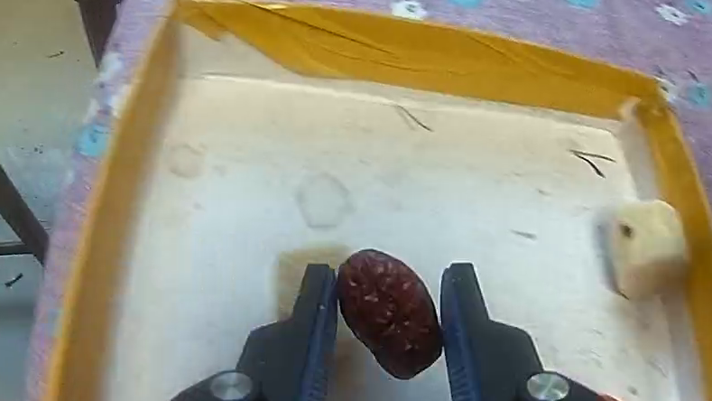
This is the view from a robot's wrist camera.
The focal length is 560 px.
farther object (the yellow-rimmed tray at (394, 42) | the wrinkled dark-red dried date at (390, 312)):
the yellow-rimmed tray
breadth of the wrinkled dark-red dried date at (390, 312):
2 cm
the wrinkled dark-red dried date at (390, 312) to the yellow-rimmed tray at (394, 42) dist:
14 cm
